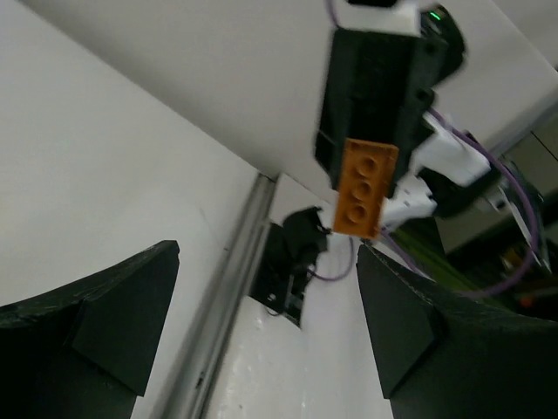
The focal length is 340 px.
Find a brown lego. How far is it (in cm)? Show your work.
Location: (369, 161)
Edge pixels: (355, 235), (372, 142)
Apparent span = √((372 - 355)² + (235 - 142)²) = 95 px
Real span ≈ 6.2 cm
Depth = focal length × real span / apparent span = 340 × 6.2 / 95 = 22.2 cm
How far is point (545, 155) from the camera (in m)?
3.018
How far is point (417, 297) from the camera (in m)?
0.087
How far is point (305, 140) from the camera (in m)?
0.825
